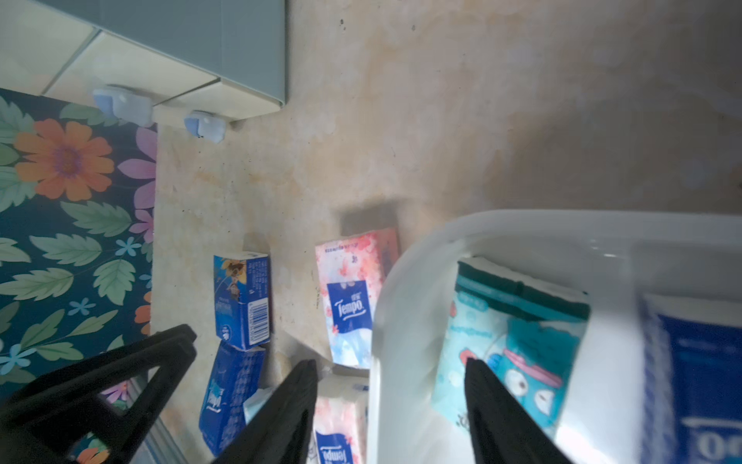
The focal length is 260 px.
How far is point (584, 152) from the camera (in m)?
0.114
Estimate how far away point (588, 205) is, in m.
0.115
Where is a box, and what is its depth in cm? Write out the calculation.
Position in the image: (240, 271)
Edge pixels: (214, 300), (268, 300)
Apparent size = 268 - 214 = 54 px
Real size ≈ 4.6 cm
Distance = focal length * real size / apparent size = 260 * 4.6 / 54 = 22.1 cm
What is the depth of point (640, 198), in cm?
10.5
